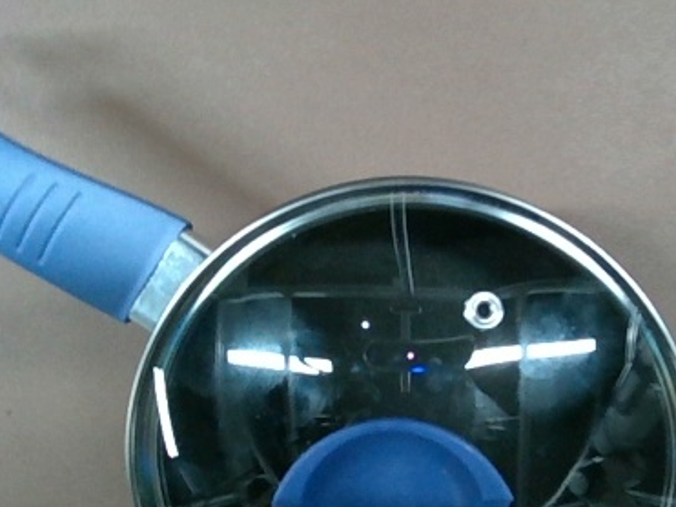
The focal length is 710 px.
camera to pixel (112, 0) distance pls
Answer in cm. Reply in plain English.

Pixel (112, 0) lies at roughly 30 cm from the camera.

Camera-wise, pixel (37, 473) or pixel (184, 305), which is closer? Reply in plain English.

Comparing pixel (37, 473) and pixel (184, 305), the smaller distance from the camera belongs to pixel (184, 305).

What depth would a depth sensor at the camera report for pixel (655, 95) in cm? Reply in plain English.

The z-distance from the camera to pixel (655, 95) is 27 cm.

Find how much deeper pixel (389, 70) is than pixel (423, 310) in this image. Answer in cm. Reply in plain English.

The distance from the camera to pixel (389, 70) minus the distance to pixel (423, 310) comes out to 9 cm.

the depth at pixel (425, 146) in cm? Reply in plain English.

Pixel (425, 146) sits 28 cm from the camera.

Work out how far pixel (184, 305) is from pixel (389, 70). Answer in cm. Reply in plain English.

Between pixel (184, 305) and pixel (389, 70), the distance is 13 cm.

